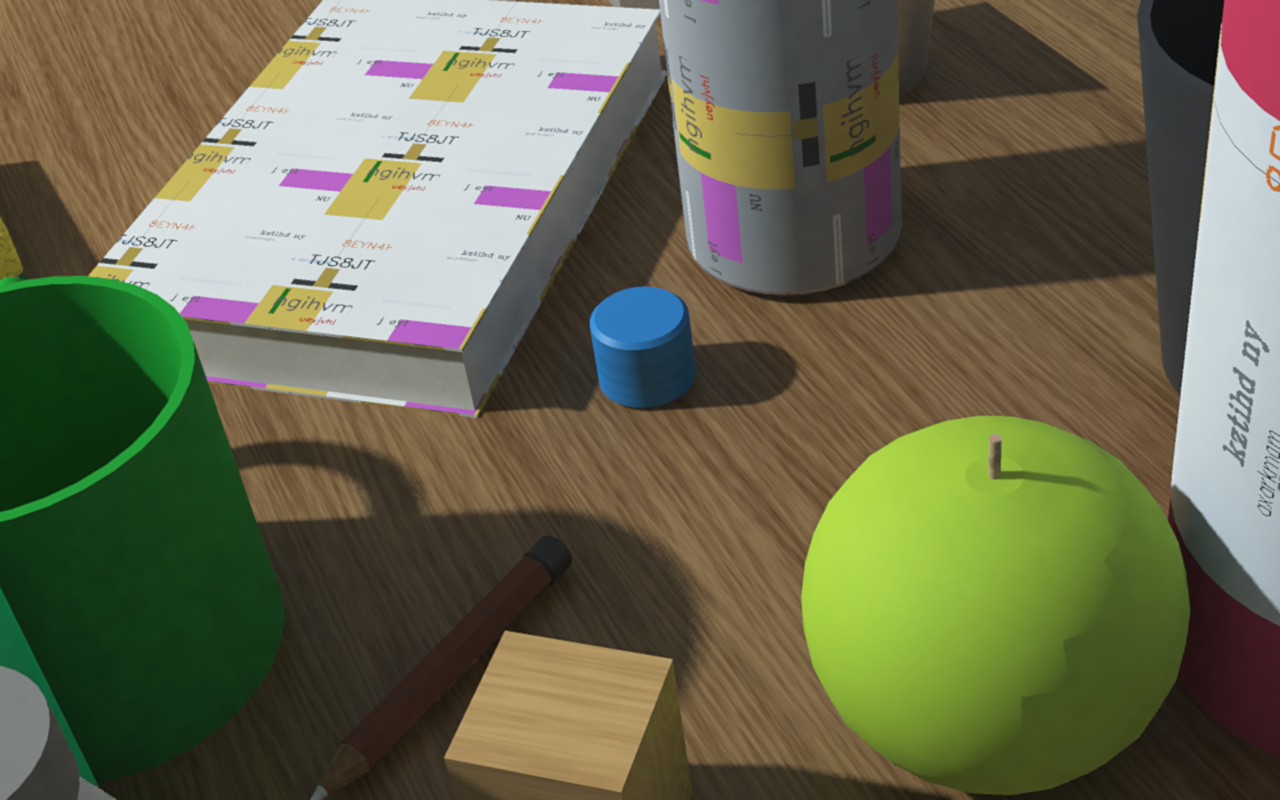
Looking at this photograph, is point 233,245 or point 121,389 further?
point 233,245

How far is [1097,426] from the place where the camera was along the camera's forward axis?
0.48 meters

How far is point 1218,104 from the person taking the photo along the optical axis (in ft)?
1.10

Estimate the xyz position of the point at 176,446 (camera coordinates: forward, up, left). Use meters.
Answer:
(0.399, -0.010, 0.102)

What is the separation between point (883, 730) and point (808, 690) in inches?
2.21

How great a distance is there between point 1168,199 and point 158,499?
251 mm

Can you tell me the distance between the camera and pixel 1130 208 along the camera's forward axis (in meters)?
0.56

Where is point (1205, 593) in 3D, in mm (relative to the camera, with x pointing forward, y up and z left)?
(393, -42, -122)

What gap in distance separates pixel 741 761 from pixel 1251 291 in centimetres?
15.7

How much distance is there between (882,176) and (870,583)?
0.19m

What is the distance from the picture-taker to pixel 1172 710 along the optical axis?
412 mm

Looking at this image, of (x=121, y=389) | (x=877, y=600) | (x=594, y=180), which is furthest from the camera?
(x=594, y=180)

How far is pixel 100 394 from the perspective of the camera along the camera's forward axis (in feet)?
1.51

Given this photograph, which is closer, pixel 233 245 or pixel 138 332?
pixel 138 332

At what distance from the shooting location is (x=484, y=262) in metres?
0.53

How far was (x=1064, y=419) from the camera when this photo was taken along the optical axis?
1.604 feet

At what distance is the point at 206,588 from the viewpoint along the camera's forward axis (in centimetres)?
42.0
